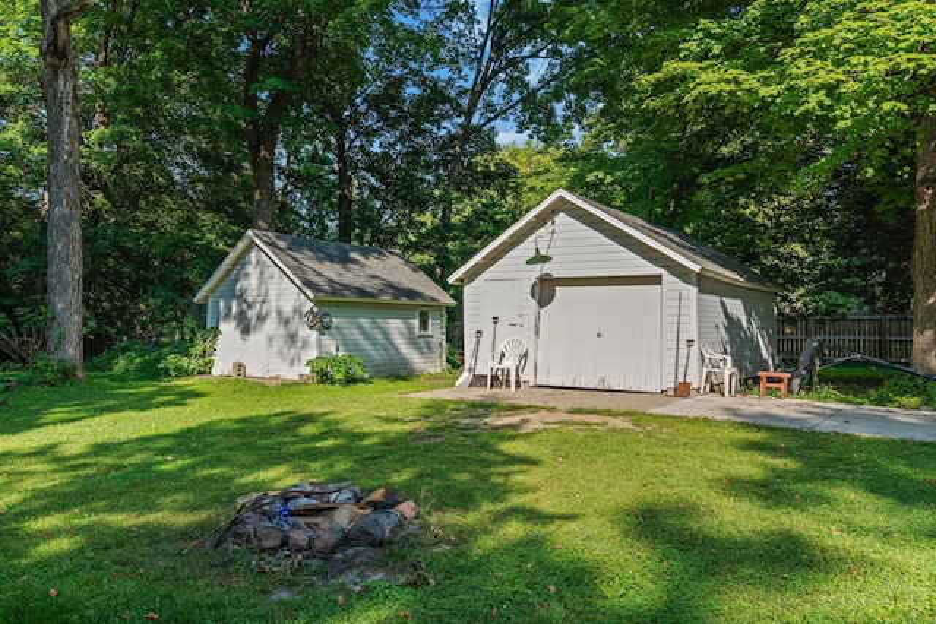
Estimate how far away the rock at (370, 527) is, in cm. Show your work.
Edge pixels: (347, 529), (401, 529)
Real span: about 33.6 cm
Span in the image = 401 - 347 = 54 px
Focal length: about 590 px
Distance = focal length * real span / span in the image = 590 * 33.6 / 54 = 367.1 cm
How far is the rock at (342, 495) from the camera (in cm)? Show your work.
Edge pixels: (328, 498), (361, 495)
Real span: about 23.9 cm
Span in the image = sqrt((361 - 328)^2 + (498 - 495)^2) = 33 px
Distance = focal length * real span / span in the image = 590 * 23.9 / 33 = 427.3 cm
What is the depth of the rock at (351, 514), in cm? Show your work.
Edge pixels: (327, 520), (371, 510)
Real span: about 30.1 cm
Span in the image = sqrt((371 - 327)^2 + (520 - 510)^2) = 45 px
Distance = focal length * real span / span in the image = 590 * 30.1 / 45 = 394.6 cm
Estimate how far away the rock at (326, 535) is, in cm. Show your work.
Edge pixels: (327, 519), (327, 555)
Real span: about 21.6 cm
Span in the image = 555 - 519 = 36 px
Distance = focal length * real span / span in the image = 590 * 21.6 / 36 = 354.0 cm
